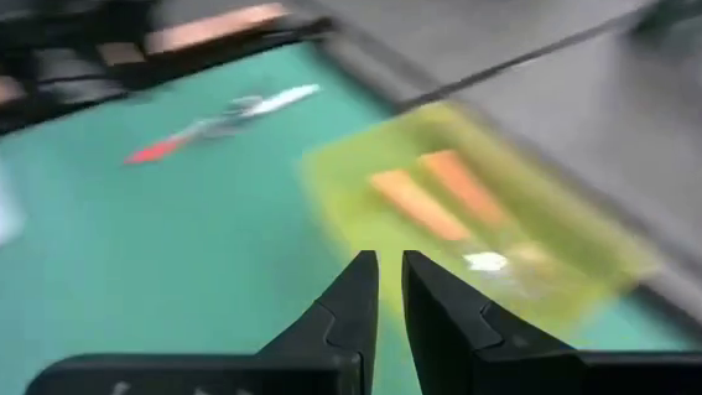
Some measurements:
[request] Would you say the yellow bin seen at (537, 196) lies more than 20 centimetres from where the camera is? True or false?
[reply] True
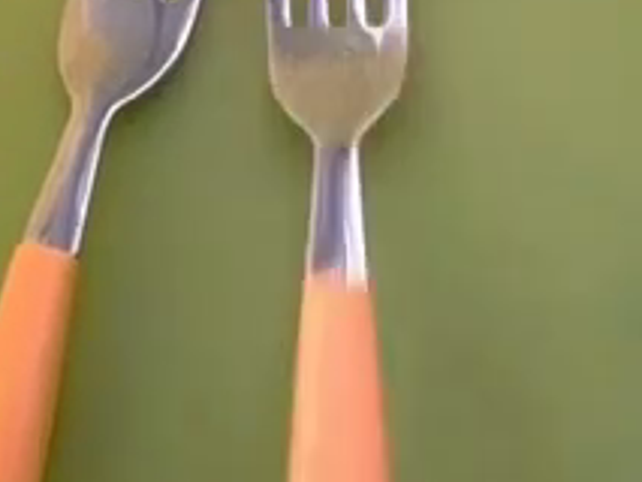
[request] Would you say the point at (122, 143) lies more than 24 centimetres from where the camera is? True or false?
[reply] False
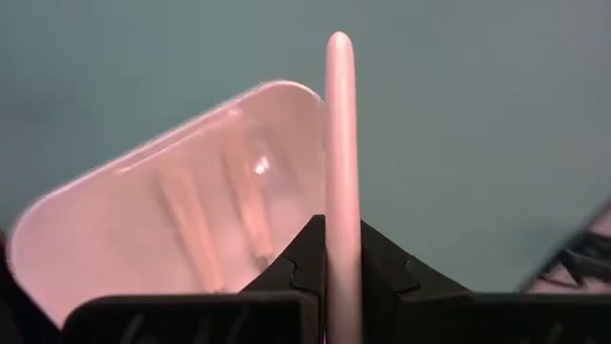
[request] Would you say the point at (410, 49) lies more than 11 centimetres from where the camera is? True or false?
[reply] True
